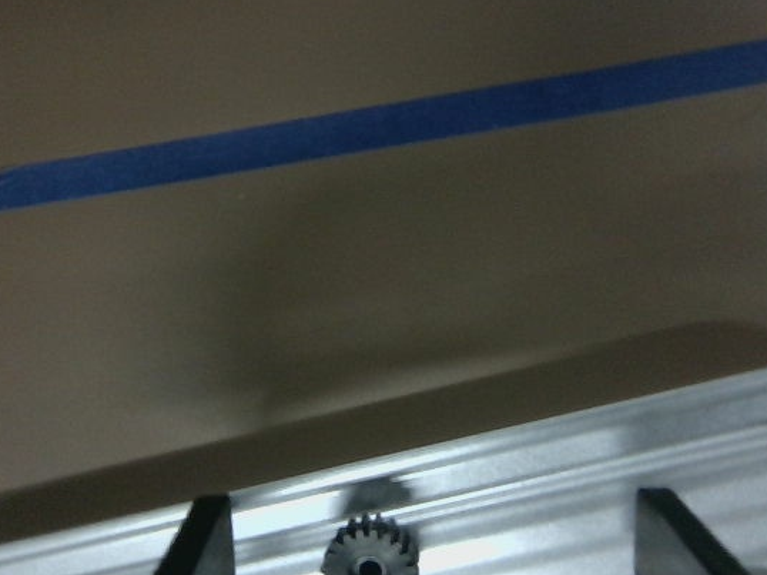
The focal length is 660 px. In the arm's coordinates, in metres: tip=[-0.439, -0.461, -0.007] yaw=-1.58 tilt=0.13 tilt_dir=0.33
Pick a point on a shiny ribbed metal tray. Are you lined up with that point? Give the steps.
Shiny ribbed metal tray: at (518, 511)
Spot straight below the gripper: (429, 508)
Offset right in the image ≈ 0.020 m
Offset up in the image ≈ 0.001 m
Image right, in the arm's axes = (cos(yaw), sin(yaw)) = (cos(-1.58), sin(-1.58)) = (-0.009, -1.000)
Image up, in the arm's axes = (-sin(yaw), cos(yaw)) = (1.000, -0.009)
Move = offset right · image right + offset up · image up = 0.020 · (-0.009, -1.000) + 0.001 · (1.000, -0.009) = (0.001, -0.020) m
New position = tip + move = (-0.439, -0.461) + (0.001, -0.020) = (-0.438, -0.481) m
Length of the move = √(0.001² + (-0.020)²) = 0.02002 m
Lined up (within 0.02 m)? 0.02002 ≥ 0.02, so no
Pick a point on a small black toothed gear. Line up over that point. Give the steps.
Small black toothed gear: at (369, 568)
Spot straight below the gripper: (429, 508)
Offset right in the image ≈ -0.014 m
Offset up in the image ≈ -0.010 m
Image right, in the arm's axes = (cos(yaw), sin(yaw)) = (cos(-1.58), sin(-1.58)) = (-0.009, -1.000)
Image up, in the arm's axes = (-sin(yaw), cos(yaw)) = (1.000, -0.009)
Move = offset right · image right + offset up · image up = -0.014 · (-0.009, -1.000) + (-0.010) · (1.000, -0.009) = (-0.010, 0.014) m
New position = tip + move = (-0.439, -0.461) + (-0.010, 0.014) = (-0.449, -0.447) m
Length of the move = √((-0.010)² + 0.014²) = 0.017 m
Lined up before moving (within 0.02 m)? 0.017 < 0.02, so yes
